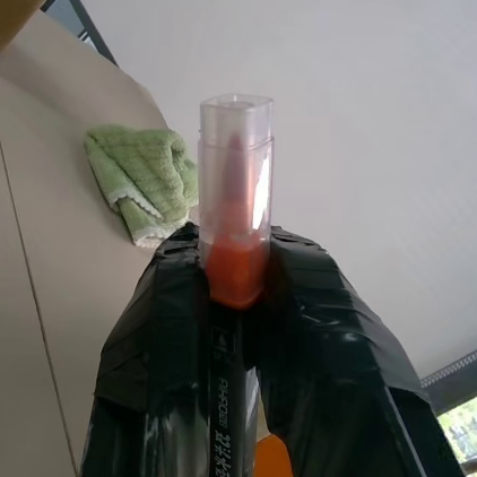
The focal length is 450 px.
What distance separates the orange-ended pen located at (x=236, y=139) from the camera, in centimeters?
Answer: about 6.9 centimeters
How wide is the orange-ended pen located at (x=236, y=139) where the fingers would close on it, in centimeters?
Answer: about 1.1 centimeters
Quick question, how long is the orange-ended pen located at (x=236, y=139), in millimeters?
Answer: about 35 millimeters
